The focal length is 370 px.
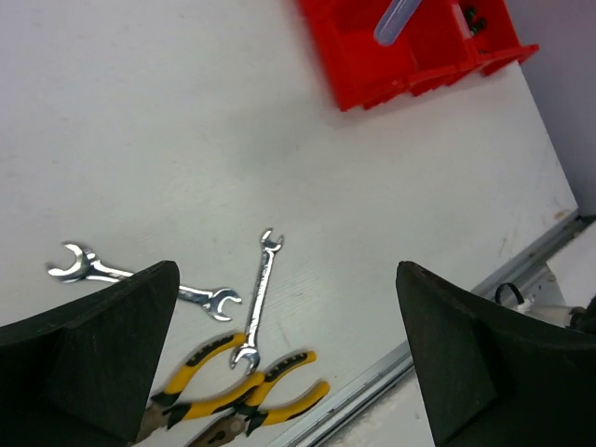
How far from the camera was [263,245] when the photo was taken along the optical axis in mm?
389

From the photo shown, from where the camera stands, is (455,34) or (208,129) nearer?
(208,129)

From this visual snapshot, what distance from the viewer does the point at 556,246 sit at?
1.949 ft

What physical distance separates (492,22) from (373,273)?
0.45 meters

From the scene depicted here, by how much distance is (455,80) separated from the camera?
50.8cm

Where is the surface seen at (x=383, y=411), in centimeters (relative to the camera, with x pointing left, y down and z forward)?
(-9.5, 21.1, 41.7)

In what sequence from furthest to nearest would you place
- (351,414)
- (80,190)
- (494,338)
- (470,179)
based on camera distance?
(470,179) > (351,414) > (80,190) > (494,338)

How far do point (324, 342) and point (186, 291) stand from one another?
0.16 meters

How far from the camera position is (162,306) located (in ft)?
0.44

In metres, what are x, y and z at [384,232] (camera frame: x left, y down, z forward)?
(-0.105, 0.005, 0.456)

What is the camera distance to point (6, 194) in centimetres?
30.3

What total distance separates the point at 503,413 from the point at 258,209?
338 mm

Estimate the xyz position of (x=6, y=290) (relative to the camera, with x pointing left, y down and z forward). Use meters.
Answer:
(0.241, 0.050, 0.294)

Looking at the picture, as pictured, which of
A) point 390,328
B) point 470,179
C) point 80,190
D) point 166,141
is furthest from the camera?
point 470,179

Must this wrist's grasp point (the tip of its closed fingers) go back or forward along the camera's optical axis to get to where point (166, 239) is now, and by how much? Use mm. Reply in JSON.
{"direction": "forward", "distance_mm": 201}

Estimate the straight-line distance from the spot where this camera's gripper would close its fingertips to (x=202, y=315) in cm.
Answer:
23.4

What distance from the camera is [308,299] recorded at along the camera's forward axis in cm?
40.3

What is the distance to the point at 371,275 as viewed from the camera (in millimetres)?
440

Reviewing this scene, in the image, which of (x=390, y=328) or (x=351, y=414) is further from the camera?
(x=390, y=328)

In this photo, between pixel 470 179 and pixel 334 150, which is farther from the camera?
pixel 470 179

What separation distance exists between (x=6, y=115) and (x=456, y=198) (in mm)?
521

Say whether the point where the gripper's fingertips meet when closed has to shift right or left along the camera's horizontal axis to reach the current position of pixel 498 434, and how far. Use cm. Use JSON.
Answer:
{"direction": "right", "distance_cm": 4.8}

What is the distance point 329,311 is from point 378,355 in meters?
0.08

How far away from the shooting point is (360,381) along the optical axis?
0.42 meters

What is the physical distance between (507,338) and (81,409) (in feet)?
0.32

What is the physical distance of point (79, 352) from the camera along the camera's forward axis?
3.32 inches

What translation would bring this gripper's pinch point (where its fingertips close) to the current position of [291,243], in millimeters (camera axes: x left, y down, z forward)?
(4, 0, 254)
